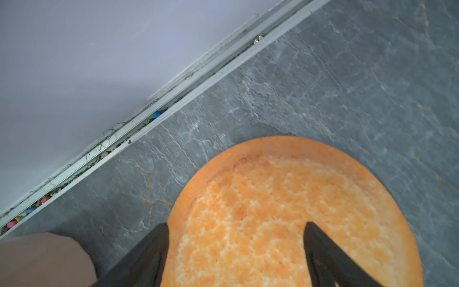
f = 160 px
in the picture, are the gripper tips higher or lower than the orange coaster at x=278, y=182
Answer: The gripper tips are lower in the picture.
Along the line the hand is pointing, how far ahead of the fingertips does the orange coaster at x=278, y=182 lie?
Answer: 50 millimetres in the pointing direction.
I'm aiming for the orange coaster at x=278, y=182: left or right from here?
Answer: Pretty sure it's right.
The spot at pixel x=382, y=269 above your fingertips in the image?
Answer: No.
